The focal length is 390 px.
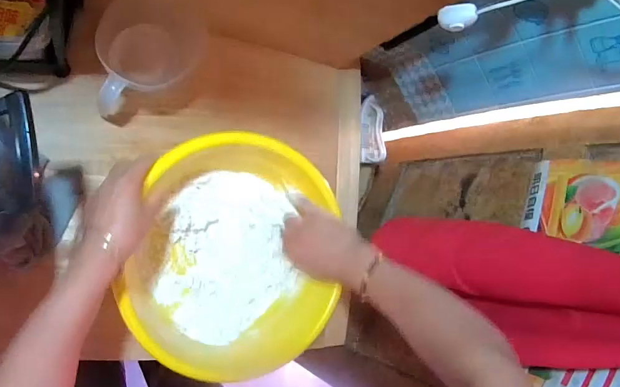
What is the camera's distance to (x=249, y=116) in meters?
0.623

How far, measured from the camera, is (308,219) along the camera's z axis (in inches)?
19.43

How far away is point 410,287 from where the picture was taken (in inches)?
14.63

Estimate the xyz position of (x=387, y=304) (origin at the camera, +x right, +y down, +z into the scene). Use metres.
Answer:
(0.085, 0.114, 0.391)

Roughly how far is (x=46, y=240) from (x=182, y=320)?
217 millimetres

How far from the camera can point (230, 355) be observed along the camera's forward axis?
0.460 metres

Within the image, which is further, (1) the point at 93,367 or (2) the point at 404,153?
(2) the point at 404,153

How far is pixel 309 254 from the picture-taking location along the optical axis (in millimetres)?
484

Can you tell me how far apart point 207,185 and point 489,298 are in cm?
41.5

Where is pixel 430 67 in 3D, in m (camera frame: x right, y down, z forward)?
(0.237, -0.241, 0.690)

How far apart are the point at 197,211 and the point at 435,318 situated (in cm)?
34.3

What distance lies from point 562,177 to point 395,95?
0.401 meters

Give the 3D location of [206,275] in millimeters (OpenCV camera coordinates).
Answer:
(-146, 116, 526)

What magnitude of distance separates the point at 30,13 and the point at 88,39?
5.38 inches

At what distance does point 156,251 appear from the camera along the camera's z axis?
1.602 ft

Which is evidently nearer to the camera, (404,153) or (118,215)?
(118,215)

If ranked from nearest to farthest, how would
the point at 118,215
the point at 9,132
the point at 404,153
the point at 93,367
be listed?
the point at 9,132
the point at 118,215
the point at 93,367
the point at 404,153

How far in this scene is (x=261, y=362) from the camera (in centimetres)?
45.1

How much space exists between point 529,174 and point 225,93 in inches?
20.70

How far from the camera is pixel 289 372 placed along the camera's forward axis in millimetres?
1253

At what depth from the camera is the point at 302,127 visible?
0.669m

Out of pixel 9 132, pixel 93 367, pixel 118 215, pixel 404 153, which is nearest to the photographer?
pixel 9 132
